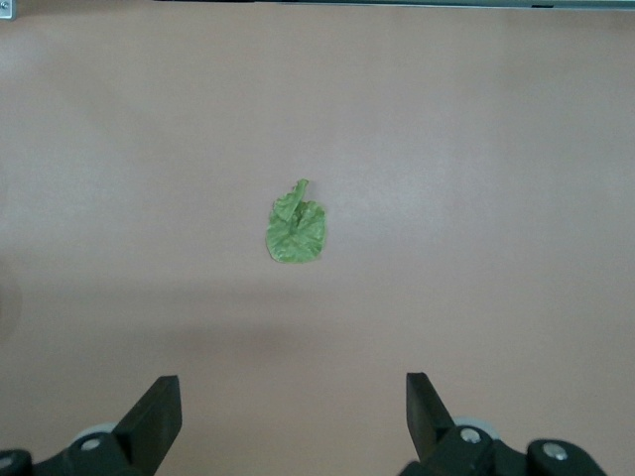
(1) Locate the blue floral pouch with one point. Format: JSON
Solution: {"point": null}
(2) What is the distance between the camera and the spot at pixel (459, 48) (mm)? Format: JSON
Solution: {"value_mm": 631}
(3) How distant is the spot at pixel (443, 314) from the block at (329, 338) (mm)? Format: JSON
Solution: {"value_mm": null}
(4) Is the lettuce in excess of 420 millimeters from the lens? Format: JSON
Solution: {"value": true}
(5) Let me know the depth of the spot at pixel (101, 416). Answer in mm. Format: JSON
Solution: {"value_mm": 668}
